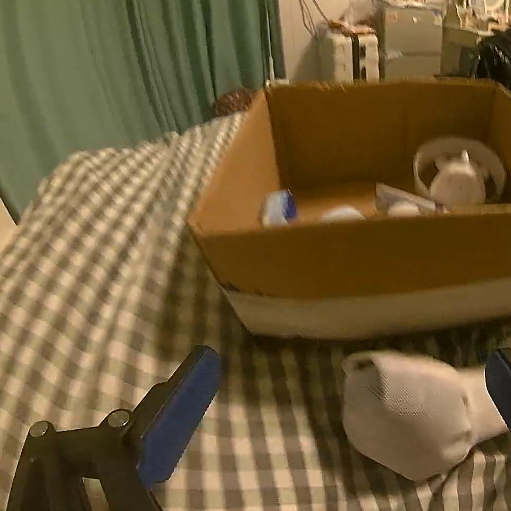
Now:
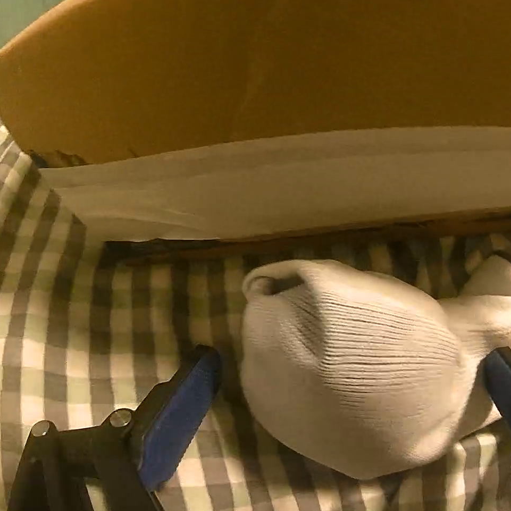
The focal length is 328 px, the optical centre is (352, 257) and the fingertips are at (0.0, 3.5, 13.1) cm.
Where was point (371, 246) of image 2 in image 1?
[426, 339]
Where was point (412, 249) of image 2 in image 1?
[452, 338]
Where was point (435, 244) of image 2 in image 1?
[468, 335]
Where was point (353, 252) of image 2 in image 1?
[414, 343]
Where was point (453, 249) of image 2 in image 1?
[478, 337]
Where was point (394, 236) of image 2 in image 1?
[441, 332]
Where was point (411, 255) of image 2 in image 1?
[452, 342]
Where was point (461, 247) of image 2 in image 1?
[483, 336]
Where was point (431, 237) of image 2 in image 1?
[465, 331]
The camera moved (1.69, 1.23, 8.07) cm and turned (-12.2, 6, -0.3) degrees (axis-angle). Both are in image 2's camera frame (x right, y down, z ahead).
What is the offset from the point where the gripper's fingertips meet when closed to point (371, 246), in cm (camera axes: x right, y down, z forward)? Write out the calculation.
Same point in image 1: (426, 339)
Lens distortion: too large to triangulate
Estimated depth ≈ 13.8 cm
Right of the camera = (x − centre x) × depth ÷ focal length = (371 − 352) × 13.8 ÷ 328 = 0.8 cm
Down from the camera = (y − centre y) × depth ÷ focal length = (246 − 257) × 13.8 ÷ 328 = -0.5 cm
From the fingertips = (right, down, depth) − fingertips = (0.8, -0.5, 13.8) − (0.0, 3.5, 13.1) = (0.8, -4.0, 0.7) cm
Between the fingers? no
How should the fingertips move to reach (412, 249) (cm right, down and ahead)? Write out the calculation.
Same point in image 1: (452, 338)
Lens distortion: too large to triangulate
Estimated depth ≈ 13.8 cm
Right of the camera = (x − centre x) × depth ÷ focal length = (412 − 352) × 13.8 ÷ 328 = 2.5 cm
Down from the camera = (y − centre y) × depth ÷ focal length = (249 − 257) × 13.8 ÷ 328 = -0.3 cm
From the fingertips = (right, down, depth) − fingertips = (2.5, -0.3, 13.8) − (0.0, 3.5, 13.1) = (2.5, -3.8, 0.7) cm
Between the fingers? no
